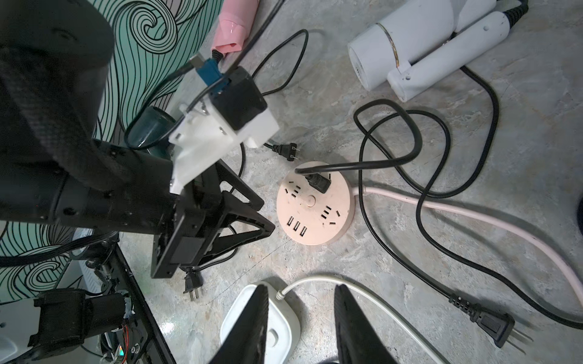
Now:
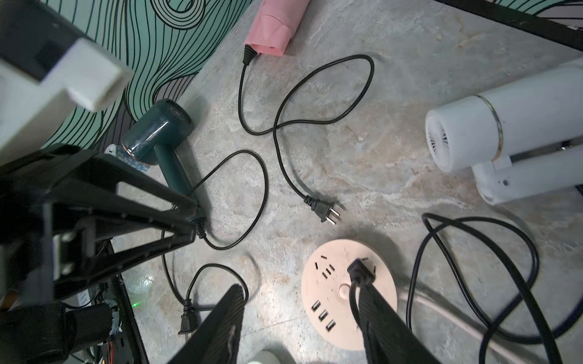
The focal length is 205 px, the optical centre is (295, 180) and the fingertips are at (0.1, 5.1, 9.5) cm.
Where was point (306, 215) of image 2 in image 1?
[277, 163]
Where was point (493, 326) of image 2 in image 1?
[425, 191]
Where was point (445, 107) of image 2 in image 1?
[356, 38]
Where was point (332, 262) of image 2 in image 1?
[298, 183]
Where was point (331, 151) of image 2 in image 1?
[289, 109]
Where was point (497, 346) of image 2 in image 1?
[431, 203]
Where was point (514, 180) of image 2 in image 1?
[413, 74]
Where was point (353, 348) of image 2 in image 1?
[323, 241]
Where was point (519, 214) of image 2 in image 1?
[431, 106]
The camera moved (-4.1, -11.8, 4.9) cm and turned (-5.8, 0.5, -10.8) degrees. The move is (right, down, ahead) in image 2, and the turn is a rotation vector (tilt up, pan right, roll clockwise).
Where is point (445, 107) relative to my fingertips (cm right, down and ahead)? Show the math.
Match in image 1: (356, 38)
Lens distortion: small, but non-square pixels can throw off triangulation
Depth by eye ~ 21.1 cm
Right of the camera ~ 15.4 cm
Down from the camera ~ -7.0 cm
Offset = (right, down, depth) - fingertips = (15.4, -7.0, 21.1) - (0.1, 5.1, 9.5) = (15.3, -12.1, 11.6) cm
Between the fingers? no
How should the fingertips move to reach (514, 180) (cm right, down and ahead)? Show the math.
Match in image 1: (413, 74)
Lens distortion: small, but non-square pixels can throw off triangulation
Depth by eye ~ 19.6 cm
Right of the camera = (x - centre x) * depth / focal length = (514 - 295) * 19.6 / 205 = 20.9 cm
Down from the camera = (y - centre y) * depth / focal length = (180 - 180) * 19.6 / 205 = 0.0 cm
Offset = (right, down, depth) - fingertips = (20.9, 0.0, 19.6) - (0.1, 5.1, 9.5) = (20.8, -5.1, 10.1) cm
Between the fingers? no
